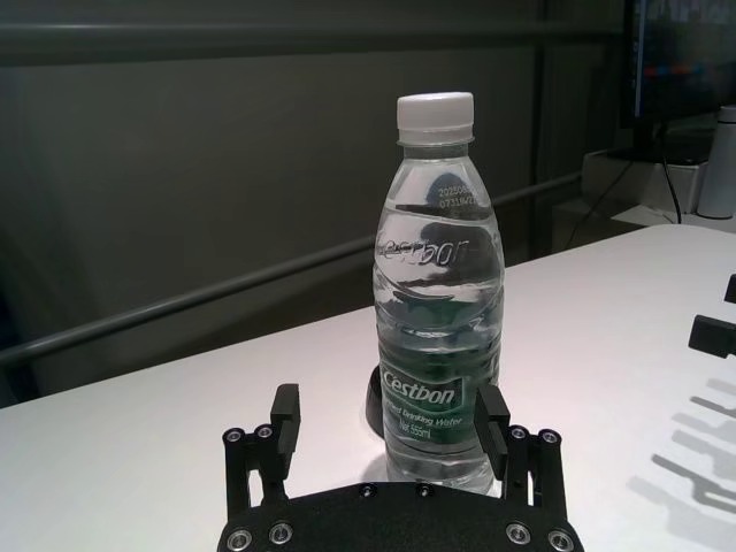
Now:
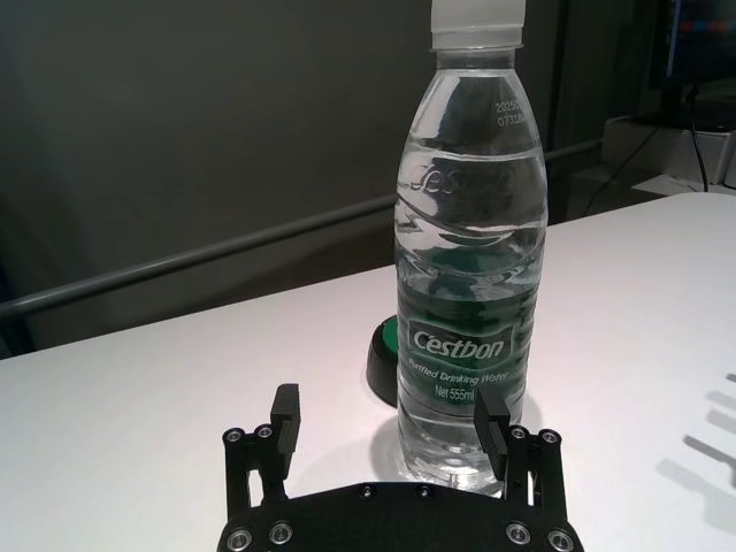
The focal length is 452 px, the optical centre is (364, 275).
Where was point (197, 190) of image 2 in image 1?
[196, 234]
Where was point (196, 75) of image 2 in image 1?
[195, 128]
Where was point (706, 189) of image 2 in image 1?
[680, 219]
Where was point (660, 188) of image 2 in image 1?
[637, 218]
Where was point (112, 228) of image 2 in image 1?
[115, 273]
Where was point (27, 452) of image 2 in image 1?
[46, 493]
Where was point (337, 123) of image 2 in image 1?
[329, 167]
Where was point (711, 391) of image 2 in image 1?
[676, 413]
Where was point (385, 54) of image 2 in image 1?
[373, 102]
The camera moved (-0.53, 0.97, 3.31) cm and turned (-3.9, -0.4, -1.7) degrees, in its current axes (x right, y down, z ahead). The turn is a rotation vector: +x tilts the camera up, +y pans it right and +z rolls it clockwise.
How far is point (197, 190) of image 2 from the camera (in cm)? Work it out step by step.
Match in image 1: (196, 234)
Lens distortion: small
With the camera's turn undone = (196, 234) rotated by (3.9, 0.4, 1.7) degrees = (200, 198)
Parallax in y = 198 − 190 = 8 px, too small to triangulate
Depth ≈ 77.5 cm
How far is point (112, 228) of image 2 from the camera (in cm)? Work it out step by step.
Match in image 1: (115, 273)
Lens distortion: small
With the camera's turn undone = (115, 273) rotated by (3.9, 0.4, 1.7) degrees = (119, 235)
Parallax in x = 119 − 112 = 7 px, too small to triangulate
Depth ≈ 73.2 cm
